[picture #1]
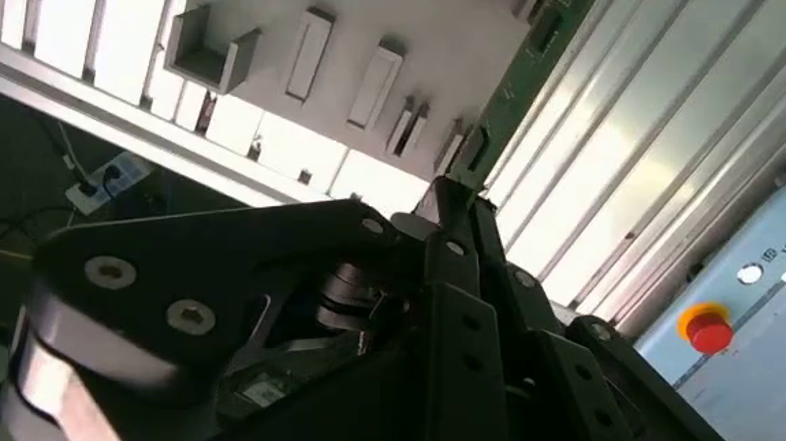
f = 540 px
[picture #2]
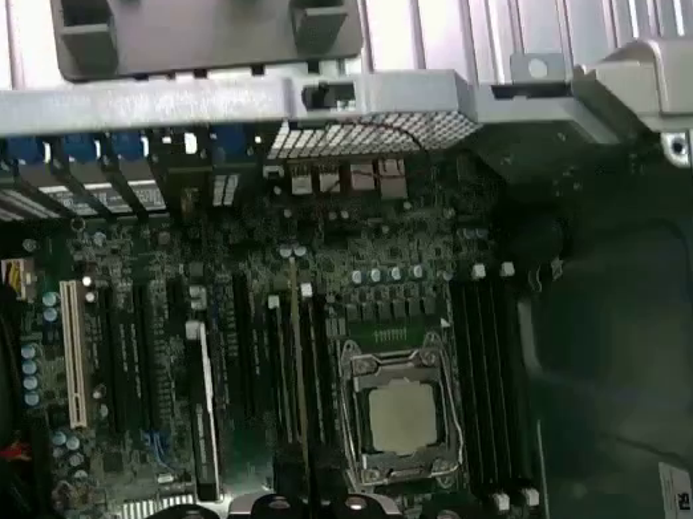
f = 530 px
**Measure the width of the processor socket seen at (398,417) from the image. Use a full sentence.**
The width across the processor socket seen at (398,417) works out to 7.2 cm.

